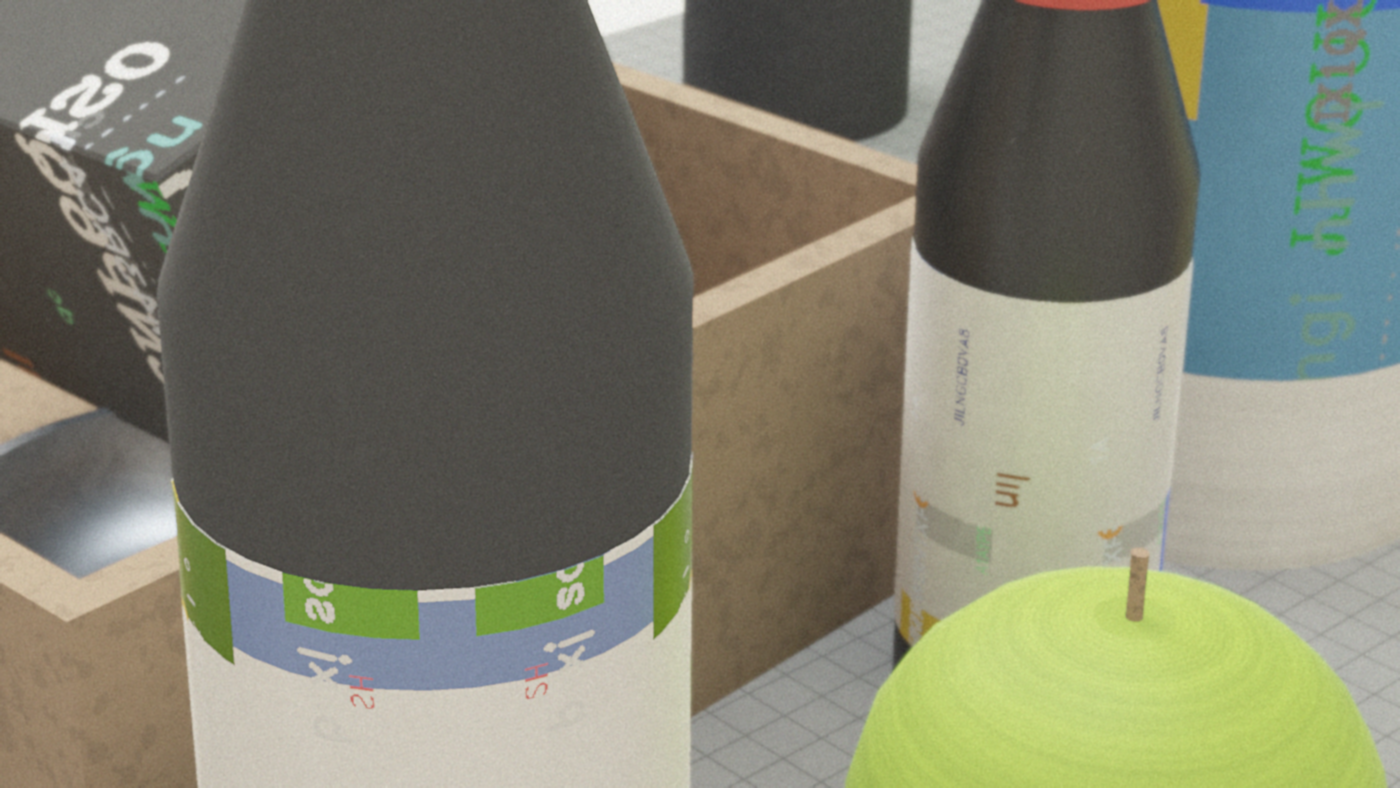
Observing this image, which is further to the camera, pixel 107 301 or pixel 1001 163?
pixel 107 301

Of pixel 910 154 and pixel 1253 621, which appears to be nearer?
pixel 1253 621

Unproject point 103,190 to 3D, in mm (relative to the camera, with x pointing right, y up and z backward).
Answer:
(-95, 32, -445)

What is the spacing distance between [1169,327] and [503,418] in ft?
0.591

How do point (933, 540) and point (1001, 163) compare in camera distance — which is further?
point (933, 540)

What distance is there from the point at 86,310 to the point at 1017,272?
0.168 meters

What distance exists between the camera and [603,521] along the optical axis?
0.997 ft

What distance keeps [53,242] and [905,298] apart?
0.485 feet

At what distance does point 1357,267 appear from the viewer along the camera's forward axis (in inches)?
19.77

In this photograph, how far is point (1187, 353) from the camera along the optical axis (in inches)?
20.11

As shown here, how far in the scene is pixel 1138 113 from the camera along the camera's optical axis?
0.426 metres

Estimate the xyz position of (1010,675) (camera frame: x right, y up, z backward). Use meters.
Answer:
(0.041, -0.038, -0.373)

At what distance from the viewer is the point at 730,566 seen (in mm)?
477

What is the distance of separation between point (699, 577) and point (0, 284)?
148mm

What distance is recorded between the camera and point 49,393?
0.582 metres

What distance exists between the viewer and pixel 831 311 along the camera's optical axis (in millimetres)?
475

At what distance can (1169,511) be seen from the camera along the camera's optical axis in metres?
0.526

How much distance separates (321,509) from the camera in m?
0.295

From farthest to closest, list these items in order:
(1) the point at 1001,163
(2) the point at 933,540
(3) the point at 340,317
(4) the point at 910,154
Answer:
(4) the point at 910,154
(2) the point at 933,540
(1) the point at 1001,163
(3) the point at 340,317

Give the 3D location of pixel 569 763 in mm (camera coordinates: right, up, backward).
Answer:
(-15, -42, -314)

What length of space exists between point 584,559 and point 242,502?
0.037 metres

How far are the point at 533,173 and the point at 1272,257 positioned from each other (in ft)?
0.793

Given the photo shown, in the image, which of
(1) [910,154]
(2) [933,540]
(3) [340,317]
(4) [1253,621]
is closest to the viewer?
(3) [340,317]
